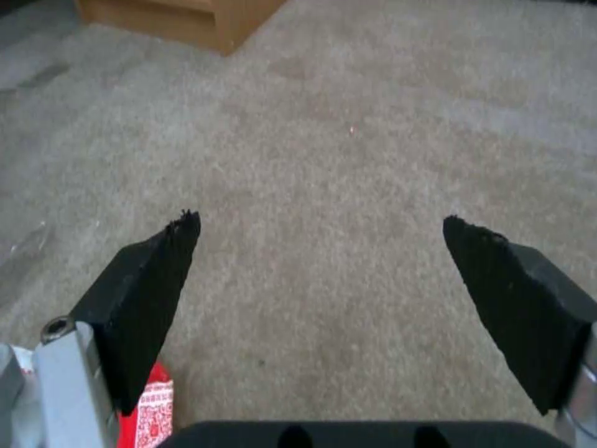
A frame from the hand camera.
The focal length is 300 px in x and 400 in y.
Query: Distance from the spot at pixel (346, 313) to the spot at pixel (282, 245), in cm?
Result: Approx. 8.6cm
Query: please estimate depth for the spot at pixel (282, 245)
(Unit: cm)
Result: Approx. 31.5cm
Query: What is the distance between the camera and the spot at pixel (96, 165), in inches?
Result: Approx. 15.9in
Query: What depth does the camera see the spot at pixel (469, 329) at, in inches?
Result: Approx. 10.0in
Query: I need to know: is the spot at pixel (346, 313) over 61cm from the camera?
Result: No
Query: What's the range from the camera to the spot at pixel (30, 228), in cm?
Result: Approx. 34.7cm
